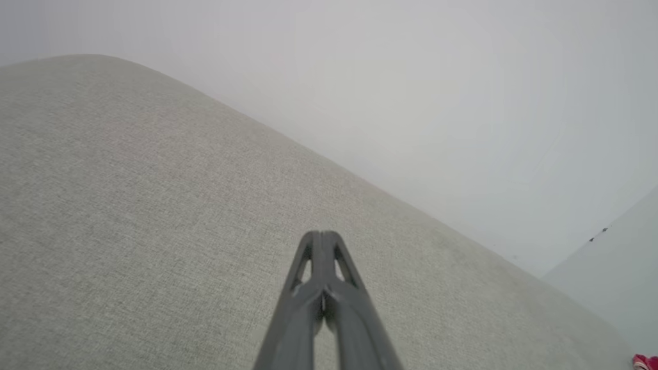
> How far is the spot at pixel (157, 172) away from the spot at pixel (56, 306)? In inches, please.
Approximately 5.2 in.
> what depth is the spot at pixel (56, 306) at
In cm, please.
Approximately 16.0 cm.
